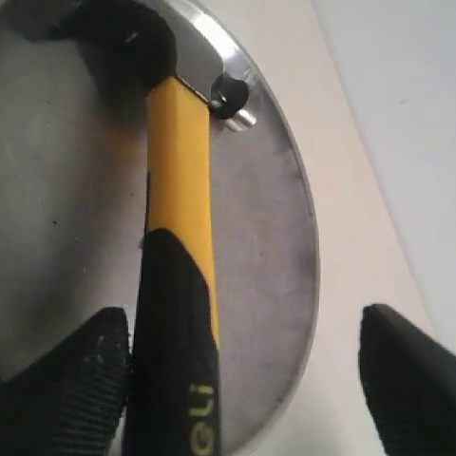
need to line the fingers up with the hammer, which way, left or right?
left
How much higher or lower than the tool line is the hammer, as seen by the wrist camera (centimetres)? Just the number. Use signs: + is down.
-7.3
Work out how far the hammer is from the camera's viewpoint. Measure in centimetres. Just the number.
17.7
